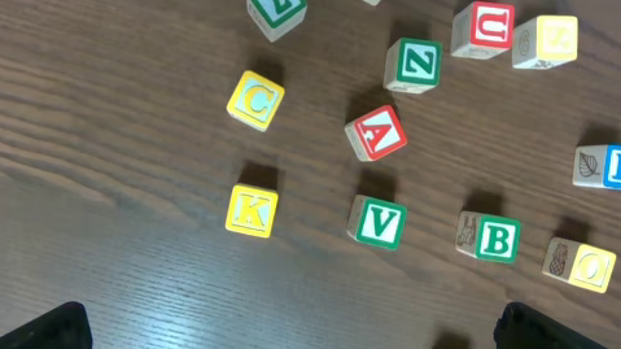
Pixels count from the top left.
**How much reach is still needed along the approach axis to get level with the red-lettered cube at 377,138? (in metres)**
~0.194 m

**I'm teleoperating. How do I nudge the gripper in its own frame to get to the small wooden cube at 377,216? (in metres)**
0.059 m right / 0.074 m down / 0.173 m forward

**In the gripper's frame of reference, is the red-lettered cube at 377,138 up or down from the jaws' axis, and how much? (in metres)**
0.027 m down

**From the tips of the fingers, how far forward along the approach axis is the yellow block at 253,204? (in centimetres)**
~17.1 cm

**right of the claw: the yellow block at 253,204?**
No

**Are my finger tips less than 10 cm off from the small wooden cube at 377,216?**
No

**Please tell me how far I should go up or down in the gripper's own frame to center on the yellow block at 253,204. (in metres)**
0.064 m down

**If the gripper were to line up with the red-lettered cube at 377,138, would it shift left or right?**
Right

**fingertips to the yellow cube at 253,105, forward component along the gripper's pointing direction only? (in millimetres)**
~198 mm

